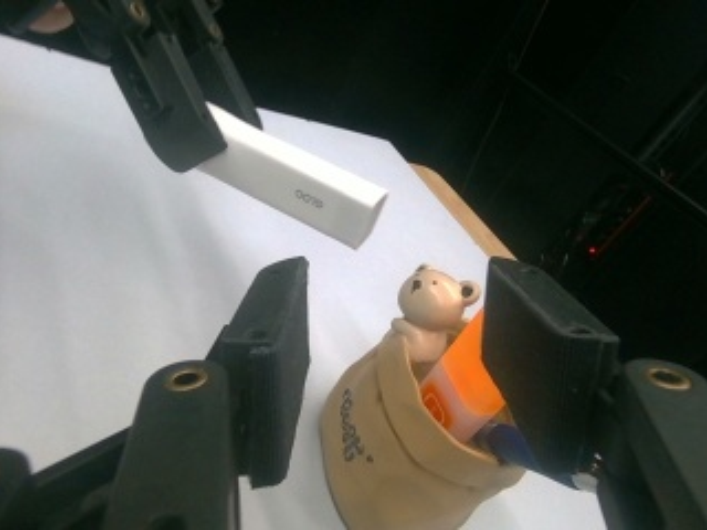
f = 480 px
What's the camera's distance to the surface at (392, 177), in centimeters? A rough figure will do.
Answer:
54 cm
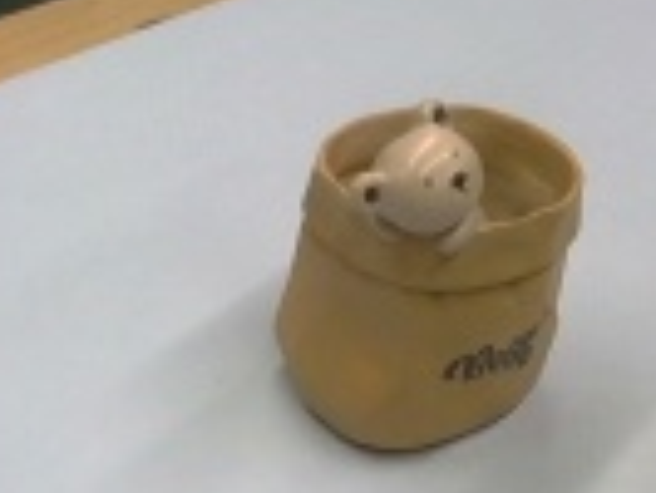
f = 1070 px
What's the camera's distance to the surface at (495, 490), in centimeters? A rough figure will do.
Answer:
31 cm
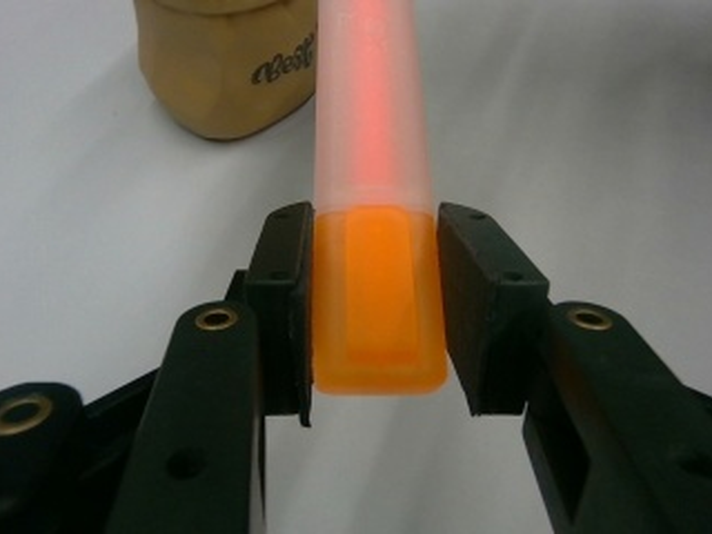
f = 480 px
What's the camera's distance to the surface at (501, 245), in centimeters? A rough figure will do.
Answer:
8 cm
